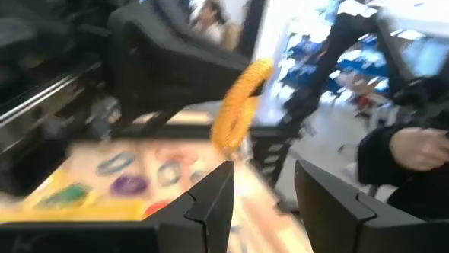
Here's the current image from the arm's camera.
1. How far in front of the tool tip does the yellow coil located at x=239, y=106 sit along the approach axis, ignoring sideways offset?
3.0 centimeters
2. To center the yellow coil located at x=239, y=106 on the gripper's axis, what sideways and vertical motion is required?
left: 1.3 centimeters, then up: 2.2 centimeters
